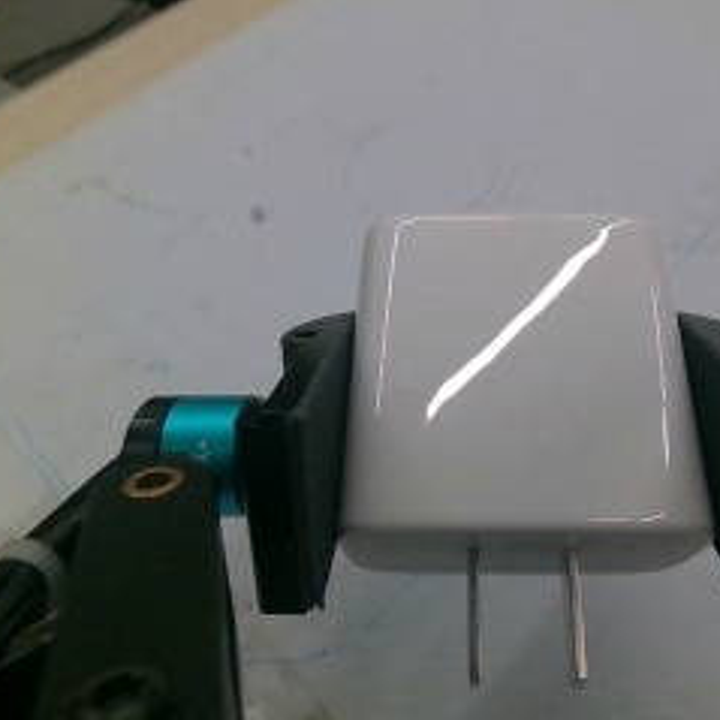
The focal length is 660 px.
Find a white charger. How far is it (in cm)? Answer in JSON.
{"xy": [522, 471], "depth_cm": 8.4}
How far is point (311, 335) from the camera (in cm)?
9.8
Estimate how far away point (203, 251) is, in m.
0.20
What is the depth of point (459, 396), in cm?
9.0
